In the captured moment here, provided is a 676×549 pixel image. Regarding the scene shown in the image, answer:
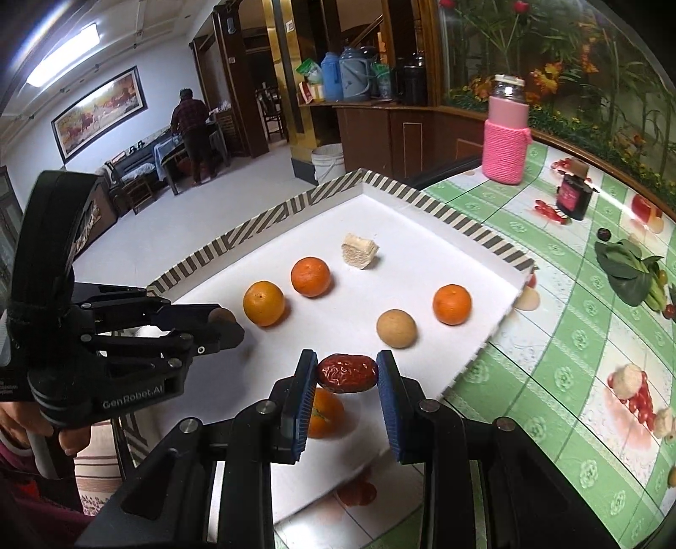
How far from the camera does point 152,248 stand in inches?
73.60

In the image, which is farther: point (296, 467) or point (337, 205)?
point (337, 205)

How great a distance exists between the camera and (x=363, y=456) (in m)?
0.13

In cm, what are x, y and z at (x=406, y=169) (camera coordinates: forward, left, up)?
(135.9, -35.5, 69.8)

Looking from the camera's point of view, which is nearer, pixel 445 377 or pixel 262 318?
pixel 445 377

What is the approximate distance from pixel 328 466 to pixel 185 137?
3.46 metres

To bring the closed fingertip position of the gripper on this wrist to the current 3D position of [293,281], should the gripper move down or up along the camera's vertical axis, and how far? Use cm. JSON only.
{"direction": "up", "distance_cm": 4.4}

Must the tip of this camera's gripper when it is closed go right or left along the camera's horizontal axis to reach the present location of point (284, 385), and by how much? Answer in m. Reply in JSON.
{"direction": "left", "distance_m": 0.025}

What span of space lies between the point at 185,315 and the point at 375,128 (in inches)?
56.74

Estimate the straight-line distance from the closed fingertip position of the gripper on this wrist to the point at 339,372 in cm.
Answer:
1.8

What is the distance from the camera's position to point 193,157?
8.231ft

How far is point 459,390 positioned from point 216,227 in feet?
6.97

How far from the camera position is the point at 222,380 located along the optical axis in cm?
17.3

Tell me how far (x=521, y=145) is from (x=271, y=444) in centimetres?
46.1

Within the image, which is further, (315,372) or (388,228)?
(388,228)

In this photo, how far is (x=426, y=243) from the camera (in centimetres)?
24.9

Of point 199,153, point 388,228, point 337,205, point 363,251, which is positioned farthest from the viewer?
point 199,153

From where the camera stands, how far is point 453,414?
7.2cm

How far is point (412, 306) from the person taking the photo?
0.20 meters

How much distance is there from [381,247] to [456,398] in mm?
154

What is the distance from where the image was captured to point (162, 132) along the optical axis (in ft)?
9.08

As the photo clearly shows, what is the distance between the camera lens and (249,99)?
262.6 centimetres

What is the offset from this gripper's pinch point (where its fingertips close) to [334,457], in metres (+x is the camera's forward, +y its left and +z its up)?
(0.003, 0.007, -0.063)

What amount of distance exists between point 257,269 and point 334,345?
113 millimetres

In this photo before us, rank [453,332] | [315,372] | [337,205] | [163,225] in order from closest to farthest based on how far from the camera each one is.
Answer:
[315,372], [453,332], [337,205], [163,225]

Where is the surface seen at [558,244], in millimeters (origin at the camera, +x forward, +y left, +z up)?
(238, -266, 58)

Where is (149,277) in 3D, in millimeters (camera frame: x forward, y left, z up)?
(1579, 1491, 104)
